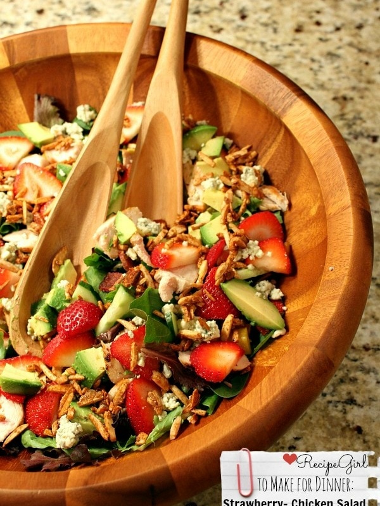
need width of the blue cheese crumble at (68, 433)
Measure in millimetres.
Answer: 15mm.
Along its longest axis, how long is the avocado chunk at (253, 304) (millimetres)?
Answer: 50mm.
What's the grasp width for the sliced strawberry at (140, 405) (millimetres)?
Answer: 24mm.
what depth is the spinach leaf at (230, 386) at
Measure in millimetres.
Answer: 588mm.
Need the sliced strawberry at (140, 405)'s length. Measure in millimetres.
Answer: 35mm.
